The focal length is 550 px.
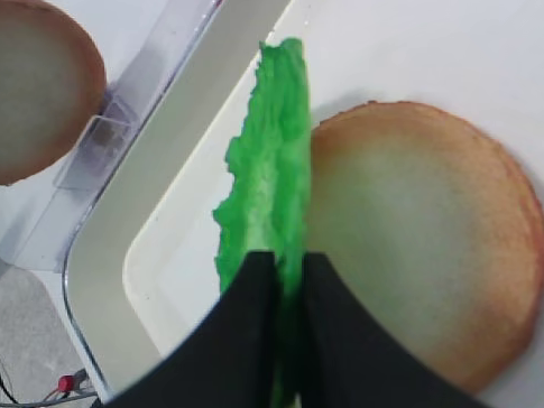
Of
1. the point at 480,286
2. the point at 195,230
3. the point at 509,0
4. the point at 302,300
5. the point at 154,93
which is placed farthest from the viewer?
the point at 154,93

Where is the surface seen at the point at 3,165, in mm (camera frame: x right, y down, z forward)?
(-126, -19, 264)

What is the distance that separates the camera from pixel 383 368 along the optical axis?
7.5 centimetres

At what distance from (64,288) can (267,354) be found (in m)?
0.178

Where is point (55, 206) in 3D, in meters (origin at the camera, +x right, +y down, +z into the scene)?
(-0.100, 0.001, 0.257)

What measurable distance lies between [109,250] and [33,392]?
147.0 centimetres

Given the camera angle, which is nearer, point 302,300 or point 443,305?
point 302,300

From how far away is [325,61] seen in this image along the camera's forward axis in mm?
210

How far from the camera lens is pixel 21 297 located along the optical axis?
1614 mm

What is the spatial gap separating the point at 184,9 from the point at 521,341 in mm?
194

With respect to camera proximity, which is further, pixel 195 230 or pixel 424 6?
pixel 195 230

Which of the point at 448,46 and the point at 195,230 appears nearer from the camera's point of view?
the point at 448,46

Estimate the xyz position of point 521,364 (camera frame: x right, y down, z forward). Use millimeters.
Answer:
(71, 45, 157)

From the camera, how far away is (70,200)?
261 millimetres

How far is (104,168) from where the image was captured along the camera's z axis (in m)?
0.269

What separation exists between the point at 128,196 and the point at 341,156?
0.109m

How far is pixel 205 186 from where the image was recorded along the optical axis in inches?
9.46

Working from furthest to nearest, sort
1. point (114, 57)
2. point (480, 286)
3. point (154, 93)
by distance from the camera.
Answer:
point (114, 57)
point (154, 93)
point (480, 286)

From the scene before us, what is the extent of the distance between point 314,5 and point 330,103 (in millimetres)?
44

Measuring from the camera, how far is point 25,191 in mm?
327

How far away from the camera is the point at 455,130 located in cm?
16.1

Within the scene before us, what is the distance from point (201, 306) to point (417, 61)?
5.16 inches

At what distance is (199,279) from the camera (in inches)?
9.30
